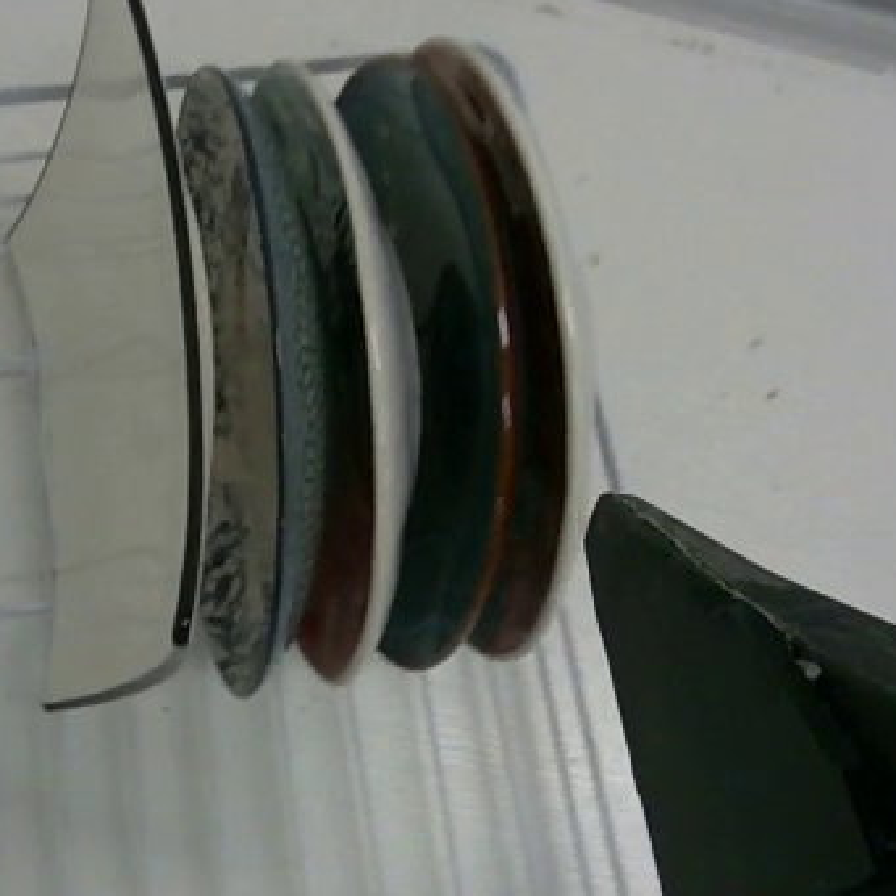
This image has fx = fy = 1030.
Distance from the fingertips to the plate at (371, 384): 11.7 cm.
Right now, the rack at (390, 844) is 31.8 cm from the gripper tips.
